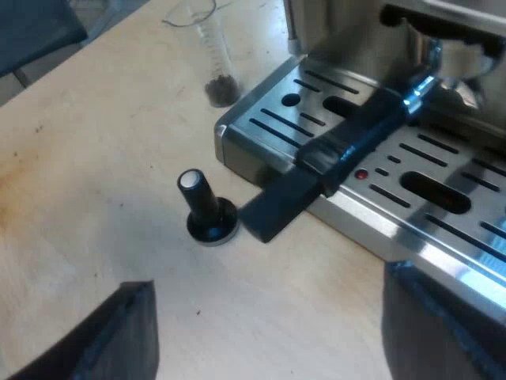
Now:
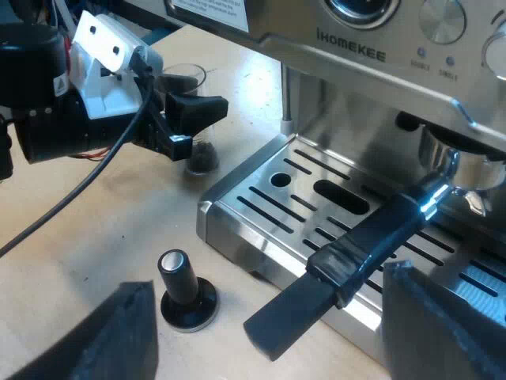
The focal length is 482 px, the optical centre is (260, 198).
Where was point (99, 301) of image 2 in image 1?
[133, 223]
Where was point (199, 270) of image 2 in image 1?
[220, 191]
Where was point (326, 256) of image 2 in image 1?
[312, 149]
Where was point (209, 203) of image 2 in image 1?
[224, 126]
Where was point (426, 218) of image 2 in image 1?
[410, 111]
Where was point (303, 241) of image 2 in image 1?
hidden
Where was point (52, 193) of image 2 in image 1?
[86, 133]
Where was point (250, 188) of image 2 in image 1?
[262, 109]
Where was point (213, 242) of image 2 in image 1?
[231, 165]
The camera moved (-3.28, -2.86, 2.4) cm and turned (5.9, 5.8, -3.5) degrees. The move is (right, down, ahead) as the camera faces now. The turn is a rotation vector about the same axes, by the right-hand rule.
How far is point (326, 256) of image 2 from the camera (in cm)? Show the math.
Match in image 1: (312, 149)
Lens distortion: small
With the camera's turn undone = (312, 149) rotated by (-5.9, -5.8, 3.5) degrees = (264, 201)
Shift in x = 264 - 326 = -62 px
Pixels from centre = 264 - 260 = 4 px
Depth = (focal length * move right - pixels from centre * move ahead) / shift = (482 * (-3.28) - 4 * 2.4) / (-62) = (-1580.96 - 9.6) / (-62) = -1590.56 / (-62) = 25.7 cm
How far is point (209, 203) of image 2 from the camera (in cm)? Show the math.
Match in image 1: (224, 126)
Lens distortion: small
With the camera's turn undone = (224, 126) rotated by (-5.9, -5.8, 3.5) degrees = (178, 172)
Shift in x = 178 - 209 = -31 px
Pixels from centre = 178 - 260 = -82 px
Depth = (focal length * move right - pixels from centre * move ahead) / shift = (482 * (-3.28) - (-82) * 2.4) / (-31) = (-1580.96 - (-196.8)) / (-31) = -1384.16 / (-31) = 44.7 cm
